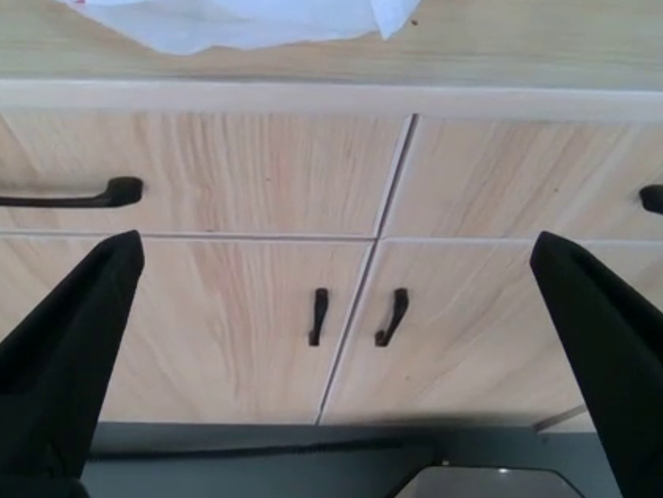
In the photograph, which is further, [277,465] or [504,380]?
[277,465]

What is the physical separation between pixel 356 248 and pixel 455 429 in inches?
31.59

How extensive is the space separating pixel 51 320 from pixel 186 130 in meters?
0.213

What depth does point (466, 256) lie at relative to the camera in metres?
0.428

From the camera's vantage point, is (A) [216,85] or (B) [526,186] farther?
(B) [526,186]

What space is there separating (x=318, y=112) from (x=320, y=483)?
0.876 meters

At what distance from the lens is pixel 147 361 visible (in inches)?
25.72

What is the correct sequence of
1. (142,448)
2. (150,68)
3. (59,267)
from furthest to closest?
(142,448), (59,267), (150,68)

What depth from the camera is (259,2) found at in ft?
0.737

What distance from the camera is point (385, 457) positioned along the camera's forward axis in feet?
3.371

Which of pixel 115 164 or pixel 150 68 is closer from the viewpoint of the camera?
pixel 150 68

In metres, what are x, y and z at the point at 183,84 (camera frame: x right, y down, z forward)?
(-0.074, -0.082, 0.263)

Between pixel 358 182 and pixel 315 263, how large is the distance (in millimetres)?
112

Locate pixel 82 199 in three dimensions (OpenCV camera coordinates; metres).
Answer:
(-0.154, -0.031, 0.322)

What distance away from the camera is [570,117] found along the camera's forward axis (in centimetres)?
29.5

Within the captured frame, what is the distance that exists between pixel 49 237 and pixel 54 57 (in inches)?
6.52

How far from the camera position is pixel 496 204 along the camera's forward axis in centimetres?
36.4

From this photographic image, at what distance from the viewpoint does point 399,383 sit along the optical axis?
756 mm

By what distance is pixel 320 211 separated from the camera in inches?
14.48

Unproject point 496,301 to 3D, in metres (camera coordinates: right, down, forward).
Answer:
(0.157, 0.051, 0.511)

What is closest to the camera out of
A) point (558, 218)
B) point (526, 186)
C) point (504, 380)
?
point (526, 186)

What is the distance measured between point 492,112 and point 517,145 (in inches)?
1.35

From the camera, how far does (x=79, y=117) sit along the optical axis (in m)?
0.282
